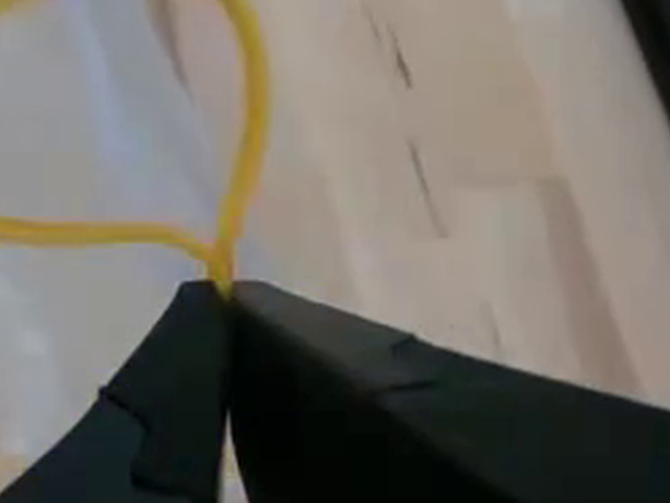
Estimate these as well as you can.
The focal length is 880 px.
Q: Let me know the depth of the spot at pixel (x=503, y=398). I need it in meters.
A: 0.07 m
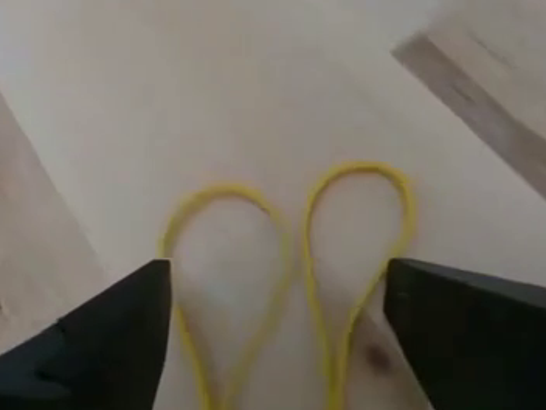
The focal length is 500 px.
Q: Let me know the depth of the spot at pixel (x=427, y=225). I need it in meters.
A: 0.10 m
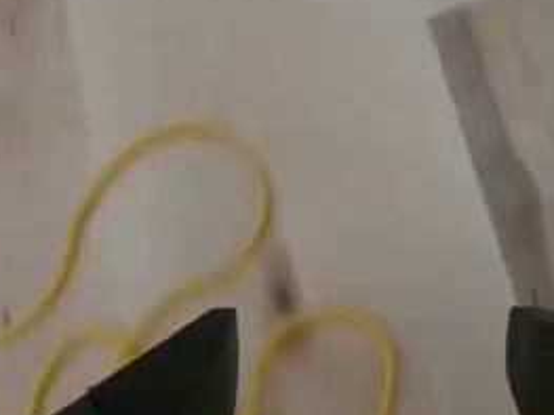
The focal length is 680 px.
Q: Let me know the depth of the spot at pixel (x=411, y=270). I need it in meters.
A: 0.15 m
